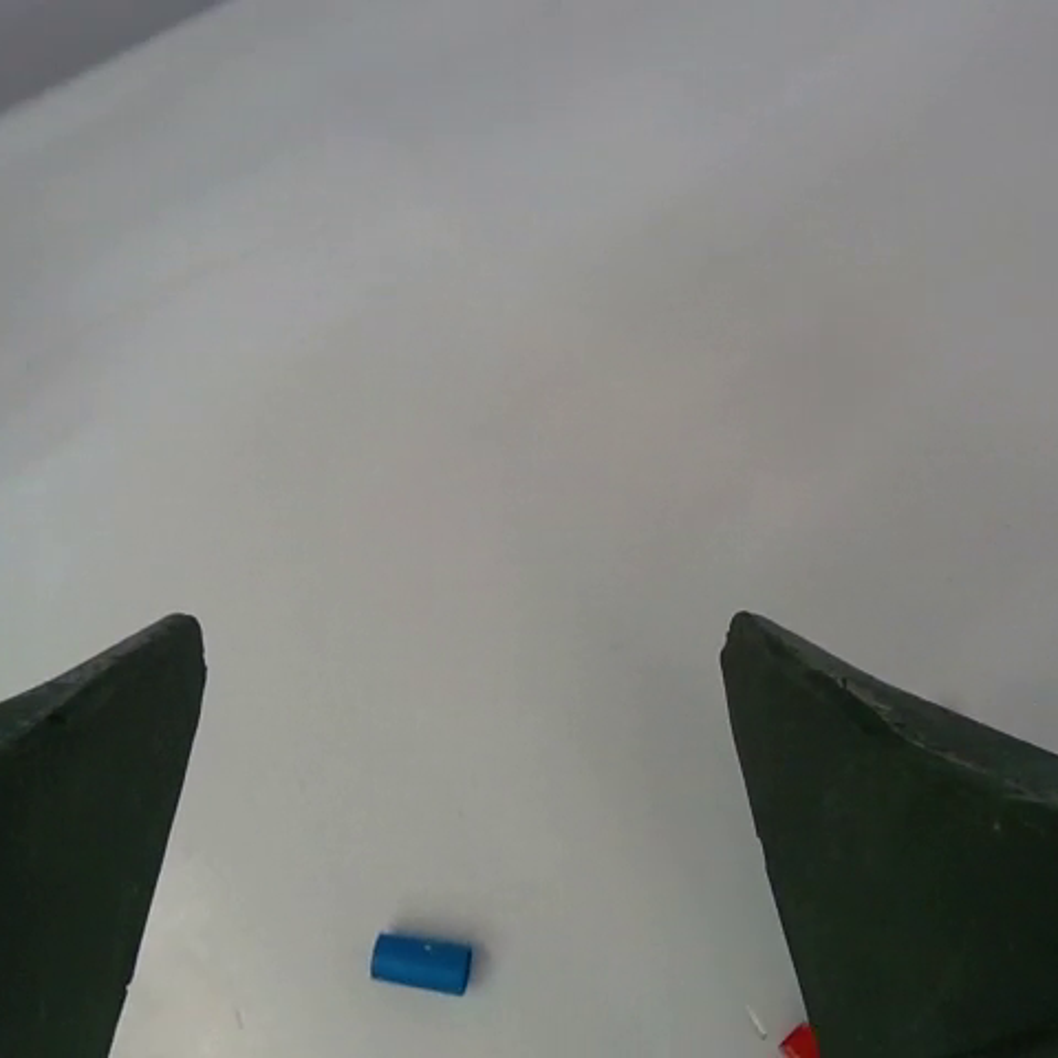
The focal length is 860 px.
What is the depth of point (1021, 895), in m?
0.069
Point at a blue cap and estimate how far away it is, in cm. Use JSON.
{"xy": [419, 962], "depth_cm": 27.7}
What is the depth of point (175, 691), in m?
0.134
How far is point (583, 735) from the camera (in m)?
0.316
